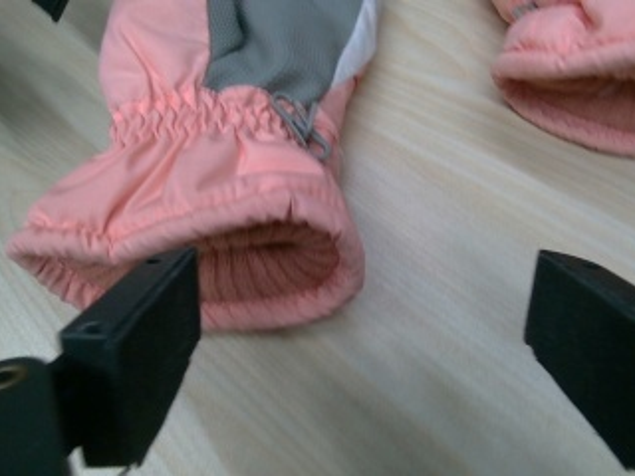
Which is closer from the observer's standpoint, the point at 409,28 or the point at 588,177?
the point at 588,177

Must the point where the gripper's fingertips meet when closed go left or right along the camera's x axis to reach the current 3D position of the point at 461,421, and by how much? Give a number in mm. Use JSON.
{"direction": "right", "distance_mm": 32}

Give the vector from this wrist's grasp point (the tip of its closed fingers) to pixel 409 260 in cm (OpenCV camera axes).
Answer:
(2.3, 0.2, 3.9)

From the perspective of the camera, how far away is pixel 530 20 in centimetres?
15.6

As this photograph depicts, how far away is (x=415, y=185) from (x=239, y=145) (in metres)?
0.078

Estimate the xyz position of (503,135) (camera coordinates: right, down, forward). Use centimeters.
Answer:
(7.6, -4.2, 17.6)

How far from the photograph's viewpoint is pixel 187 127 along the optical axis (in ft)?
0.437

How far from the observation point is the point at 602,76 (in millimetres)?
156

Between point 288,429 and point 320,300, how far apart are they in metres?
0.039

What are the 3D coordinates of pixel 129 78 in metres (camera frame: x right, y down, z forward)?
(-0.062, -0.053, 0.143)

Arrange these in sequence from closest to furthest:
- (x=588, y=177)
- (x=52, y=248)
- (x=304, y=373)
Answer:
1. (x=52, y=248)
2. (x=304, y=373)
3. (x=588, y=177)

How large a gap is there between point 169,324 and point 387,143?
12.7 cm

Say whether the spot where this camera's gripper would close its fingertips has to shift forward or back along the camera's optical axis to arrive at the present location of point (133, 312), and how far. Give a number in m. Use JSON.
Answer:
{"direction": "back", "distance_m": 0.044}

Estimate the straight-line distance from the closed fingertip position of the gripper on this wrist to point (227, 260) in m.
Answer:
0.039

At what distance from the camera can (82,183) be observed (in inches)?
4.17

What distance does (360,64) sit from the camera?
0.178 metres

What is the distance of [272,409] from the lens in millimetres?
131

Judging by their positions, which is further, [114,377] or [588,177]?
[588,177]

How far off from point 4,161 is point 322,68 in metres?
0.143

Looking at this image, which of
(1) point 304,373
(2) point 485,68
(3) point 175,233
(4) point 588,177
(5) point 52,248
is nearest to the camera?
(3) point 175,233

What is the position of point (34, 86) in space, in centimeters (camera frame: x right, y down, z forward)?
(-13.8, -7.4, 21.0)

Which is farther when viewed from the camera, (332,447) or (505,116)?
(505,116)

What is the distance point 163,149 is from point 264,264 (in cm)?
4.4

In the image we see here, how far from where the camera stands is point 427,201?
163 mm

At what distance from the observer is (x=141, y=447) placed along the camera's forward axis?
0.068 metres

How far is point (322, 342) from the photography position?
0.140 meters

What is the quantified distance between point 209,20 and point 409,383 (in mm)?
142
